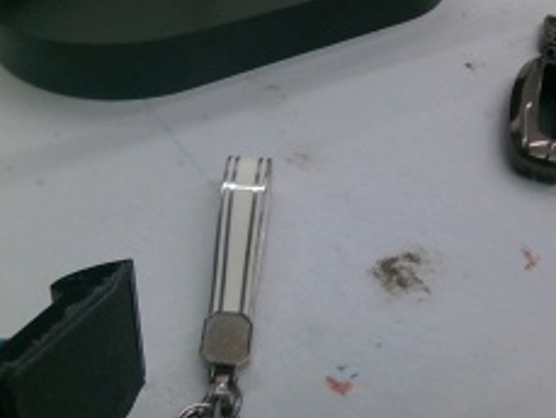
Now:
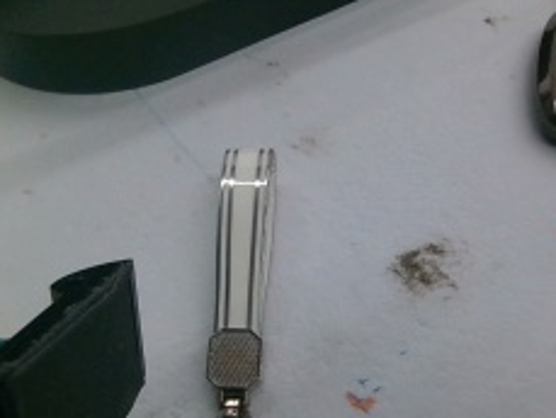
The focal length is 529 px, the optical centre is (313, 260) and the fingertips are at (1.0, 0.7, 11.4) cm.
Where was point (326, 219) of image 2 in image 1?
[315, 225]
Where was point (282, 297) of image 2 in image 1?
[272, 290]
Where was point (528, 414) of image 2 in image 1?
[488, 404]
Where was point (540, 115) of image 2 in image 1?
[510, 149]
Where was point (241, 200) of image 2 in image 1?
[240, 202]
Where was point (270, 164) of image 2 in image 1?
[268, 171]
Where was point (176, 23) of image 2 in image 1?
[187, 42]
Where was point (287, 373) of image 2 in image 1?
[273, 356]
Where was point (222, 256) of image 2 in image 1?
[220, 249]
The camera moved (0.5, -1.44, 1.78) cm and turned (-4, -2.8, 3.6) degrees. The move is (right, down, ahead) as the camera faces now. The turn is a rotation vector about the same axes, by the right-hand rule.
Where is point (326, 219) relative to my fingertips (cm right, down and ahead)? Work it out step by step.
In image 1: (315, 225)
Lens distortion: small
Corrected for the turn = (315, 225) rotated by (4, 2.8, -3.6) degrees = (338, 187)
Shift in y = 187 − 219 = -32 px
Pixels from centre = 187 − 260 = -73 px
Depth = (focal length × move down − pixels from centre × move ahead) ÷ shift = (529 × (-1.44) − (-73) × 1.78) ÷ (-32) = (-761.76 − (-129.94)) ÷ (-32) = -631.82 ÷ (-32) = 19.7 cm
Right of the camera = (x − centre x) × depth ÷ focal length = (326 − 313) × 19.7 ÷ 529 = 0.5 cm
Down from the camera = (y − centre y) × depth ÷ focal length = (219 − 260) × 19.7 ÷ 529 = -1.5 cm
Offset = (right, down, depth) − fingertips = (0.5, -1.5, 19.7) − (1.0, 0.7, 11.4) = (-0.5, -2.2, 8.3) cm
Would closing now pinch that exact spot? no
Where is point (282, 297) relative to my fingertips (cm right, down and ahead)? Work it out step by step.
In image 1: (272, 290)
Lens distortion: small
Corrected for the turn = (272, 290) rotated by (4, 2.8, -3.6) degrees = (299, 255)
Shift in y = 255 − 297 = -42 px
Pixels from centre = 255 − 260 = -5 px
Depth = (focal length × move down − pixels from centre × move ahead) ÷ shift = (529 × (-1.44) − (-5) × 1.78) ÷ (-42) = (-761.76 − (-8.9)) ÷ (-42) = -752.86 ÷ (-42) = 17.9 cm
Right of the camera = (x − centre x) × depth ÷ focal length = (282 − 313) × 17.9 ÷ 529 = -1.0 cm
Down from the camera = (y − centre y) × depth ÷ focal length = (297 − 260) × 17.9 ÷ 529 = 1.3 cm
Offset = (right, down, depth) − fingertips = (-1.0, 1.3, 17.9) − (1.0, 0.7, 11.4) = (-2.0, 0.6, 6.5) cm
Would closing now pinch that exact spot? no
